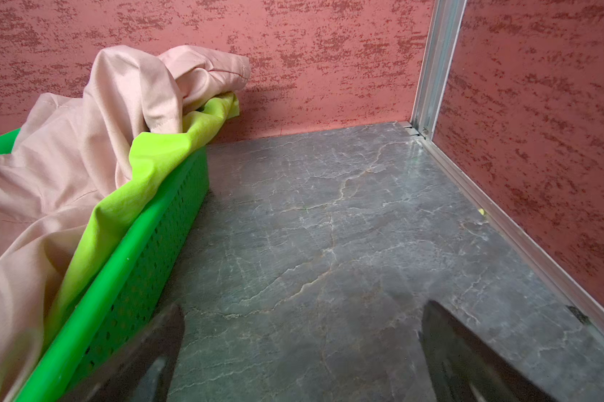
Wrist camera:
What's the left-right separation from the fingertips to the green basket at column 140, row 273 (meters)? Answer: 0.110 to the left
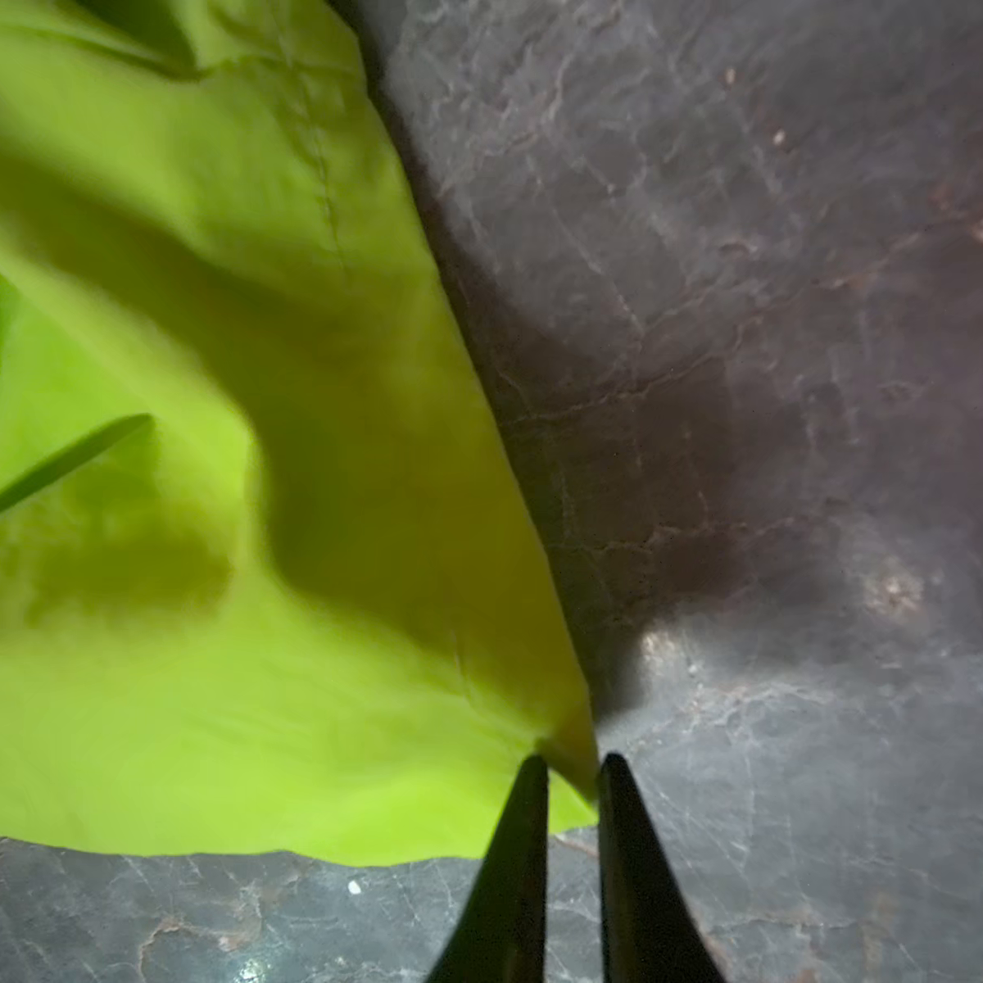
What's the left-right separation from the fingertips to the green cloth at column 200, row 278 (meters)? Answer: 0.075 to the left
